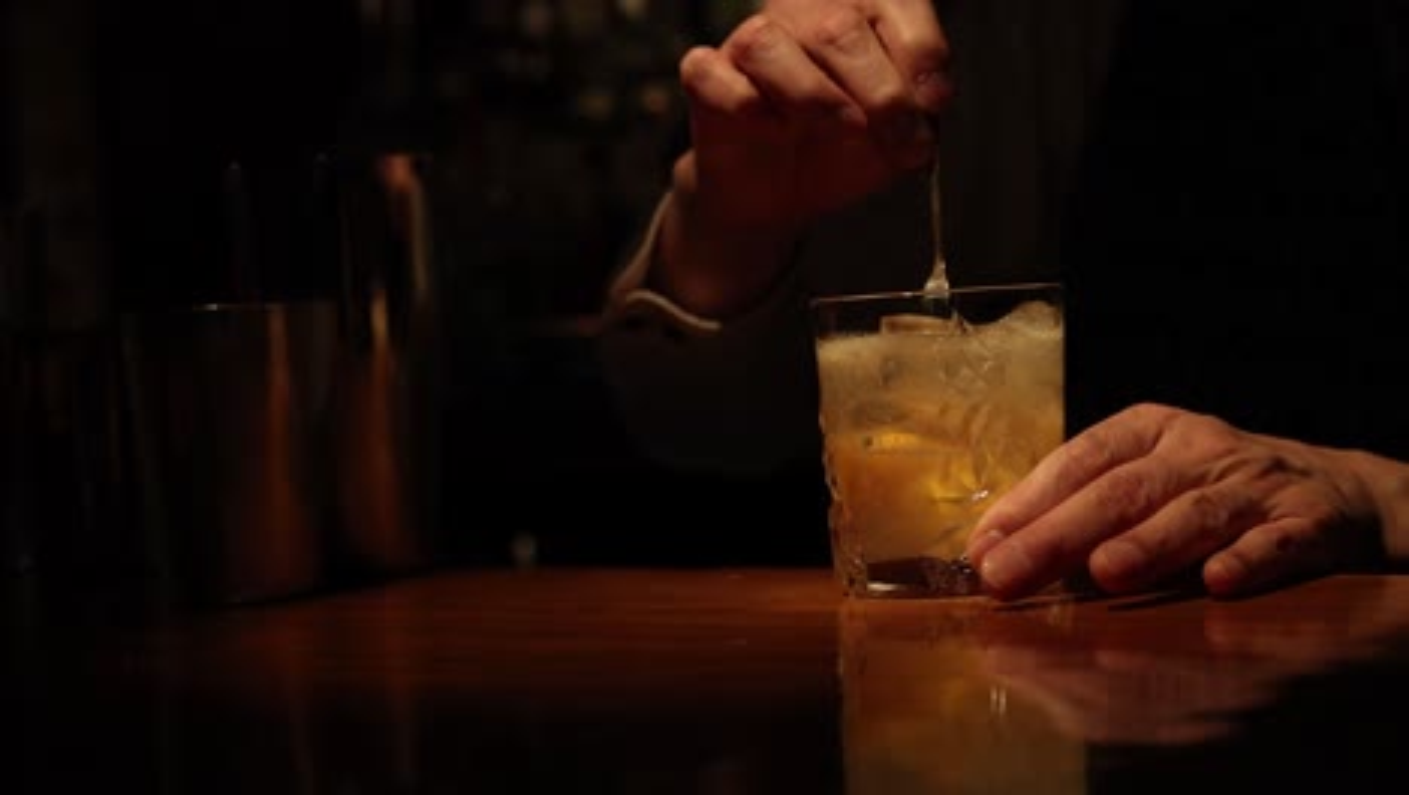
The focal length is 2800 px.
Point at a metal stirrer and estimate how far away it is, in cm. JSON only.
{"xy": [937, 236], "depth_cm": 94.1}
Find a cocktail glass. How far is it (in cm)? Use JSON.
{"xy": [931, 423], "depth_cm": 92.4}
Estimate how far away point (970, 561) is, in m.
0.921
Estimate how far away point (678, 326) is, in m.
1.284
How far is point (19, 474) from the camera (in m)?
1.168
